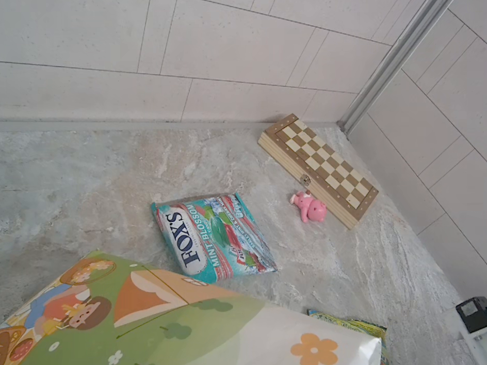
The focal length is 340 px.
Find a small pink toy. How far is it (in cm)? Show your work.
Location: (311, 207)
Edges: (291, 197), (323, 219)
Span in the image = sqrt((323 - 291)**2 + (219 - 197)**2) = 39 px
Real span ~ 6.9 cm
Depth = focal length * real span / span in the image = 340 * 6.9 / 39 = 60.2 cm
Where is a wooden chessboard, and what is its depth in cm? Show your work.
Location: (336, 183)
Edges: (273, 125), (365, 212)
Span in the image = sqrt((365 - 273)**2 + (212 - 125)**2) = 127 px
Real span ~ 24.2 cm
Depth = focal length * real span / span in the image = 340 * 24.2 / 127 = 64.8 cm
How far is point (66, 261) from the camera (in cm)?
40.3
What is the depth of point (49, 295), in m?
0.218
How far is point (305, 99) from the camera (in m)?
0.785
